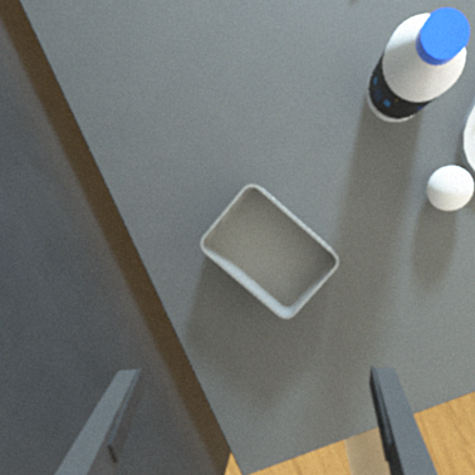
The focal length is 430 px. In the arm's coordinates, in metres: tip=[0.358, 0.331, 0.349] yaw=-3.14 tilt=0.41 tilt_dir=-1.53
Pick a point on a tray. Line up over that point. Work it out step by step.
Tray: pixel (269, 251)
Going straight down, the gripper lands at: (285, 258)
Error right in the picture: about -0.015 m
Error up in the picture: about 0.006 m
Picture right, in the arm's axes = (cos(yaw), sin(yaw)) = (cos(-3.14), sin(-3.14)) = (-1.000, -0.002)
Picture up, in the arm's axes = (-sin(yaw), cos(yaw)) = (0.002, -1.000)
Move = error right * picture right + error up * picture up = -0.015 * (-1.000, -0.002) + 0.006 * (0.002, -1.000) = (0.015, -0.006) m
Target = tip + move = (0.358, 0.331) + (0.015, -0.006) = (0.373, 0.325) m
Distance to move = sqrt(0.015^2 + (-0.006)^2) = 0.016 m
Lined up before the move (within 0.02 m)? 0.016 < 0.02, so yes
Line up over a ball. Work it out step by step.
Ball: pixel (450, 189)
Going straight down, the gripper lands at: (285, 258)
Error right in the picture: about 0.147 m
Error up in the picture: about 0.063 m
Picture right, in the arm's axes = (cos(yaw), sin(yaw)) = (cos(-3.14), sin(-3.14)) = (-1.000, -0.002)
Picture up, in the arm's axes = (-sin(yaw), cos(yaw)) = (0.002, -1.000)
Move = error right * picture right + error up * picture up = 0.147 * (-1.000, -0.002) + 0.063 * (0.002, -1.000) = (-0.147, -0.063) m
Target = tip + move = (0.358, 0.331) + (-0.147, -0.063) = (0.211, 0.268) m
Distance to move = sqrt((-0.147)^2 + (-0.063)^2) = 0.160 m
Lined up before the move (within 0.02 m)? 0.160 >= 0.02, so no
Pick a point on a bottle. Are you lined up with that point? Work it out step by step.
Bottle: pixel (417, 64)
Going straight down, the gripper lands at: (285, 258)
Error right in the picture: about 0.096 m
Error up in the picture: about 0.144 m
Picture right, in the arm's axes = (cos(yaw), sin(yaw)) = (cos(-3.14), sin(-3.14)) = (-1.000, -0.002)
Picture up, in the arm's axes = (-sin(yaw), cos(yaw)) = (0.002, -1.000)
Move = error right * picture right + error up * picture up = 0.096 * (-1.000, -0.002) + 0.144 * (0.002, -1.000) = (-0.096, -0.144) m
Target = tip + move = (0.358, 0.331) + (-0.096, -0.144) = (0.262, 0.187) m
Distance to move = sqrt((-0.096)^2 + (-0.144)^2) = 0.173 m
Lined up (within 0.02 m)? 0.173 >= 0.02, so no
